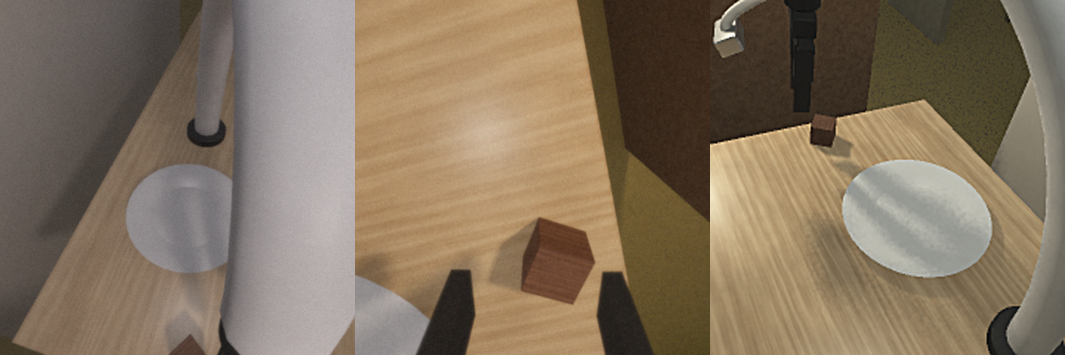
3D distance between the block at column 555, row 261 and the plate at column 364, row 340: 19.7 cm
line length the point at column 363, row 169 to the point at column 668, row 204: 125.5 cm
range offset the plate at column 364, row 340 behind the block at column 555, row 261: 7.0 cm
